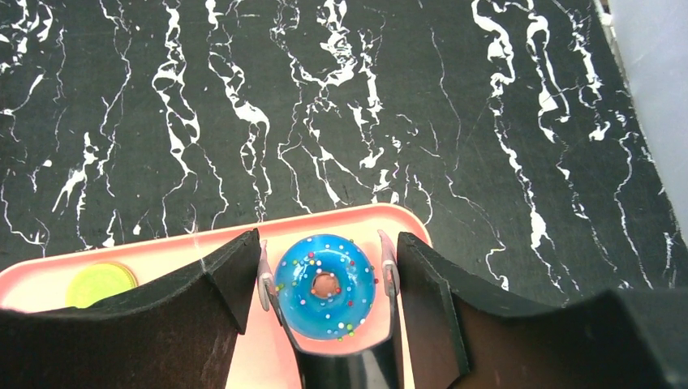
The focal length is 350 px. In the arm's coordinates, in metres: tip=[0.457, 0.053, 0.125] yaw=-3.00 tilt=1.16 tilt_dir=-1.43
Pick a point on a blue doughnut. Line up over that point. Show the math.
Blue doughnut: pixel (325, 319)
Going straight down, the gripper lands at: (330, 260)
Offset right in the picture ≈ -0.003 m
Offset up in the picture ≈ -0.036 m
Picture right, in the arm's axes = (cos(yaw), sin(yaw)) = (cos(-3.00), sin(-3.00)) = (-0.990, -0.141)
Picture up, in the arm's axes = (-sin(yaw), cos(yaw)) = (0.141, -0.990)
Move = offset right · picture right + offset up · picture up = -0.003 · (-0.990, -0.141) + (-0.036) · (0.141, -0.990) = (-0.002, 0.036) m
Target = tip + move = (0.457, 0.053) + (-0.002, 0.036) = (0.455, 0.089) m
Length of the move = √((-0.002)² + 0.036²) = 0.036 m
Lined up to begin with (within 0.02 m)? 0.036 ≥ 0.02, so no
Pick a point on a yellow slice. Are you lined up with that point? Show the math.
Yellow slice: pixel (104, 279)
Going straight down, the gripper lands at: (330, 260)
Offset right in the picture ≈ -0.156 m
Offset up in the picture ≈ -0.010 m
Picture right, in the arm's axes = (cos(yaw), sin(yaw)) = (cos(-3.00), sin(-3.00)) = (-0.990, -0.141)
Picture up, in the arm's axes = (-sin(yaw), cos(yaw)) = (0.141, -0.990)
Move = offset right · picture right + offset up · picture up = -0.156 · (-0.990, -0.141) + (-0.010) · (0.141, -0.990) = (0.153, 0.032) m
Target = tip + move = (0.457, 0.053) + (0.153, 0.032) = (0.610, 0.085) m
Length of the move = √(0.153² + 0.032²) = 0.156 m
Lined up (within 0.02 m)? 0.156 ≥ 0.02, so no
